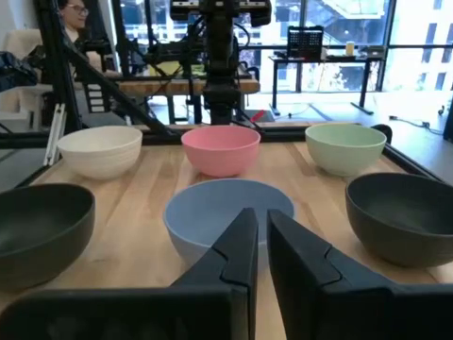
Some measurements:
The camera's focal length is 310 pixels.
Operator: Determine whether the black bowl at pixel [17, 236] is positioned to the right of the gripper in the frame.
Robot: No.
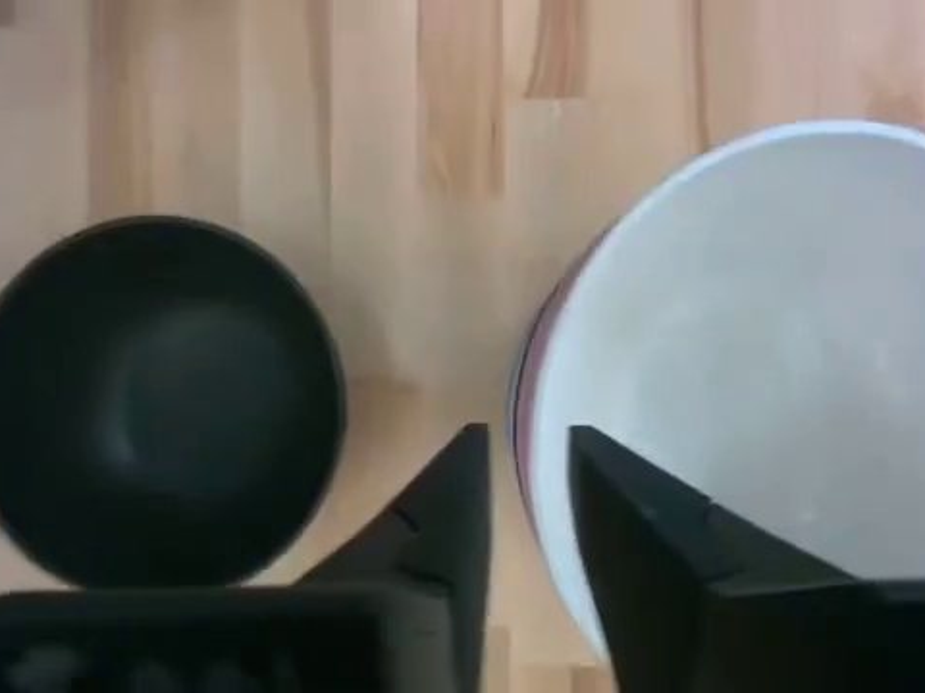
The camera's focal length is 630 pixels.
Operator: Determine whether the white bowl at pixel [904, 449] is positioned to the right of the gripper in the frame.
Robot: Yes.
